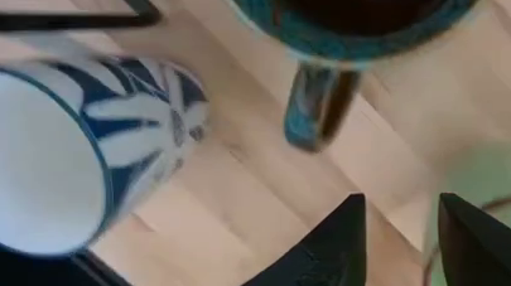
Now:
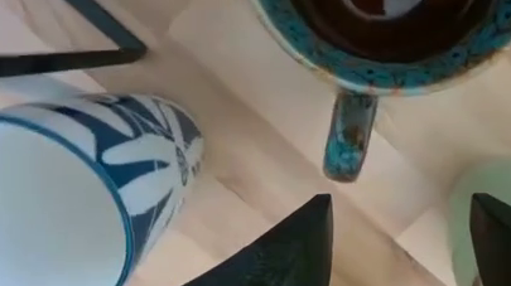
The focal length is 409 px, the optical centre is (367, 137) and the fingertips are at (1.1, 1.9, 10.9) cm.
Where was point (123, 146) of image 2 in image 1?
[111, 104]
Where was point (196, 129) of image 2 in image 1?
[201, 94]
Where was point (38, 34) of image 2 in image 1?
out of view
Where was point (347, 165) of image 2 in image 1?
[306, 135]
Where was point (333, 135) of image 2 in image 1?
[293, 104]
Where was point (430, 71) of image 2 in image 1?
[384, 45]
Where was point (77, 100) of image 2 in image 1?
[83, 58]
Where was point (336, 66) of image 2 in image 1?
[291, 37]
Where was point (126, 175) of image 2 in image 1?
[109, 131]
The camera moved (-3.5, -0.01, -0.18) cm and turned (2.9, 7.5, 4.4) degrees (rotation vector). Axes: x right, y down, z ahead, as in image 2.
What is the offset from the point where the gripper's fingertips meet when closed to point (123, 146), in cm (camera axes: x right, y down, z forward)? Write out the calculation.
Match in image 1: (111, 104)
Lens distortion: small
With the camera's turn undone = (111, 104) rotated by (-2.9, -7.5, -4.4) degrees = (29, 146)
Shift in x = 29 − 123 = -94 px
Pixels from centre = 29 − 367 = -338 px
Depth = (focal length × move right − pixels from centre × move ahead) / shift = (409 × (-3.5) − (-338) × (-0.18)) / (-94) = (-1431.5 − 60.84) / (-94) = -1492.34 / (-94) = 15.9 cm
Right of the camera = (x − centre x) × depth / focal length = (123 − 367) × 15.9 / 409 = -9.5 cm
Down from the camera = (y − centre y) × depth / focal length = (146 − 137) × 15.9 / 409 = 0.3 cm
From the fingertips = (right, down, depth) − fingertips = (-9.5, 0.3, 15.9) − (1.1, 1.9, 10.9) = (-10.6, -1.6, 5.0) cm
Would the fingertips close on that exact spot? no
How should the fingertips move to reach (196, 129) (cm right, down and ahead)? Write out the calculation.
Match in image 1: (201, 94)
Lens distortion: small
With the camera's turn undone = (201, 94) rotated by (-2.9, -7.5, -4.4) degrees = (133, 128)
Shift in x = 133 − 196 = -63 px
Pixels from centre = 133 − 367 = -234 px
Depth = (focal length × move right − pixels from centre × move ahead) / shift = (409 × (-3.5) − (-234) × (-0.18)) / (-63) = (-1431.5 − 42.12) / (-63) = -1473.62 / (-63) = 23.4 cm
Right of the camera = (x − centre x) × depth / focal length = (196 − 367) × 23.4 / 409 = -9.8 cm
Down from the camera = (y − centre y) × depth / focal length = (129 − 137) × 23.4 / 409 = -0.5 cm
From the fingertips = (right, down, depth) − fingertips = (-9.8, -0.5, 23.4) − (1.1, 1.9, 10.9) = (-10.9, -2.4, 12.5) cm
Would the fingertips close on that exact spot? no
